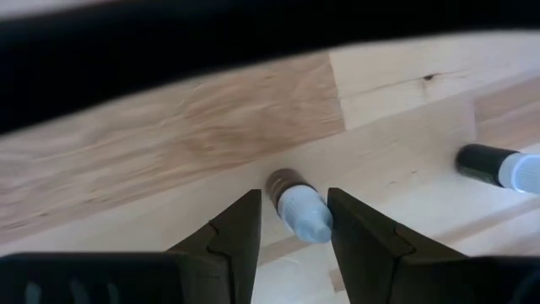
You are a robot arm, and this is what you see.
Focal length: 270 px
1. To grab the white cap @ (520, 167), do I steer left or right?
right
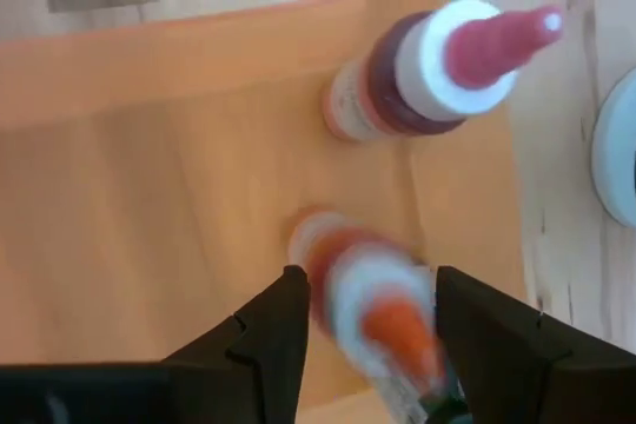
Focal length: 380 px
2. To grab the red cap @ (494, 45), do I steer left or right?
right
